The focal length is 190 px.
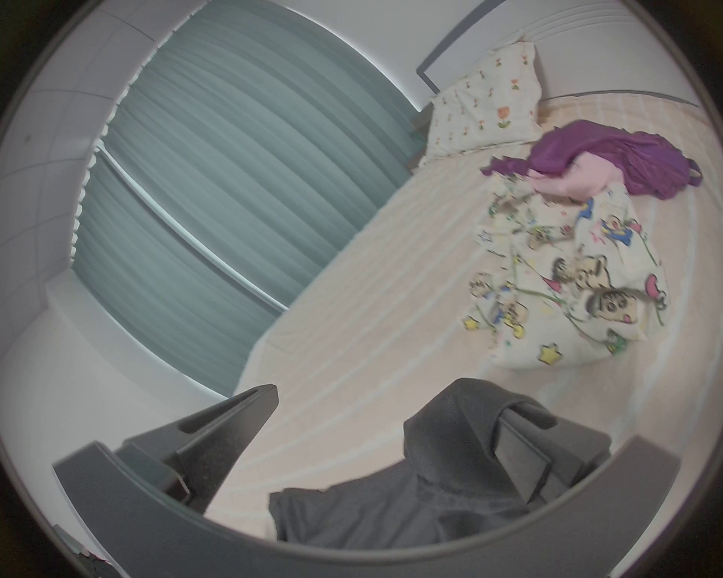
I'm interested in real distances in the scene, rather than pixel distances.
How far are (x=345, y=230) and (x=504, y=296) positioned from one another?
1.29 m

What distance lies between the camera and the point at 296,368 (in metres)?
0.56

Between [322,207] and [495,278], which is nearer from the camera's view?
[495,278]

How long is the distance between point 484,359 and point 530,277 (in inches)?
4.37

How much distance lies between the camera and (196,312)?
55.29 inches

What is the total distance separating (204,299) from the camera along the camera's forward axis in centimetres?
137.2

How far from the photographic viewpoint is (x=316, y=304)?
810 mm

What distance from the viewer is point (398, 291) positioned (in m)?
0.43

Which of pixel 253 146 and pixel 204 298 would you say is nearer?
pixel 253 146

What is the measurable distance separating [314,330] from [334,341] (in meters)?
0.17

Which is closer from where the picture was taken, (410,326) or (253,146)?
(410,326)

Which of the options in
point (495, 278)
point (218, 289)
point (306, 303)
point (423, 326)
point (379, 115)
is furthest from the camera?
point (218, 289)

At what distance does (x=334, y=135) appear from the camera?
108.0cm

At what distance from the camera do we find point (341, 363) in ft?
1.37

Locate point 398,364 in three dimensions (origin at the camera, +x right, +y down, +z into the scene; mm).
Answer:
(61, 122, 301)

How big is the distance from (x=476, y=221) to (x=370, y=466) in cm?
47.6

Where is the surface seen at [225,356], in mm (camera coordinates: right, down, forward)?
(-1343, 667, 1645)

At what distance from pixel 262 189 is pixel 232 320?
43.67 inches

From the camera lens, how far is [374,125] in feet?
3.60

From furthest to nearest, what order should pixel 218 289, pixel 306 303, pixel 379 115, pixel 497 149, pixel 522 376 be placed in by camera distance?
1. pixel 218 289
2. pixel 379 115
3. pixel 306 303
4. pixel 497 149
5. pixel 522 376

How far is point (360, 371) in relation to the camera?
0.36 metres

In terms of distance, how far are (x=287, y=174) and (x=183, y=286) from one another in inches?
49.34

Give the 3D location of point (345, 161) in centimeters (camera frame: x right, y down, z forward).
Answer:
(-10.2, -86.0, 117.1)
